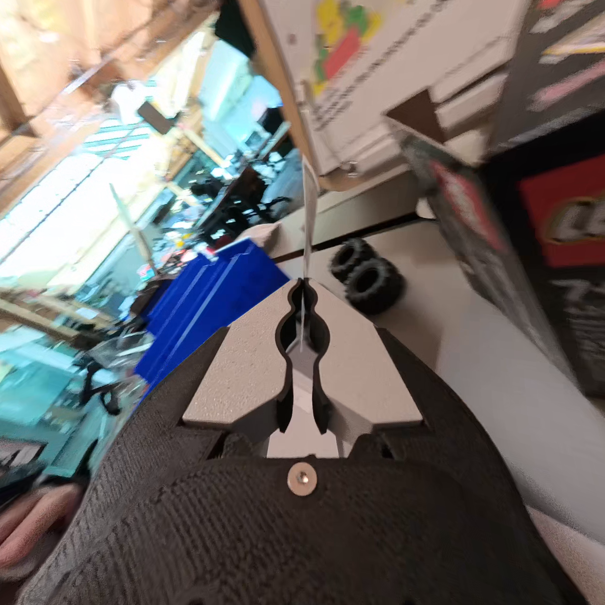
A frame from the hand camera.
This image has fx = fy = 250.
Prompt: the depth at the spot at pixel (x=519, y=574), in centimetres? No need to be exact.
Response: Approx. 4 cm

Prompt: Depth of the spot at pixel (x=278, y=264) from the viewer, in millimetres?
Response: Approx. 525 mm

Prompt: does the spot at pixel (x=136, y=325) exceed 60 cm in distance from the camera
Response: Yes

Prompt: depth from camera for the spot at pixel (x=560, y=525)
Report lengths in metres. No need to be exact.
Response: Approx. 0.10 m

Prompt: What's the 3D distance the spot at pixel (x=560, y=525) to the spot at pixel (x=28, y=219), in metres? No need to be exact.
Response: Approx. 6.30 m

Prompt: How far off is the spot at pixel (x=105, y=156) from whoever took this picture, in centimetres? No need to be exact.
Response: Approx. 452 cm

